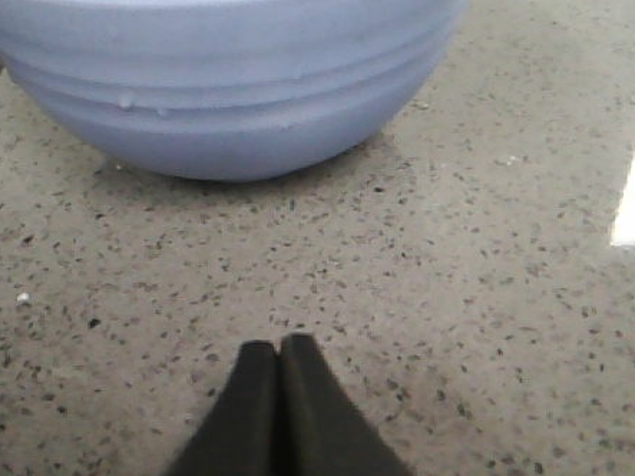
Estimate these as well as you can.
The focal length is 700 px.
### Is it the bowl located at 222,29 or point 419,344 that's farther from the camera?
It would be point 419,344.

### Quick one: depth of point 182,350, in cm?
The depth is 16.7 cm.

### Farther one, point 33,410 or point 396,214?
Point 396,214 is more distant.

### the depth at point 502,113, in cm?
Around 24.6 cm.

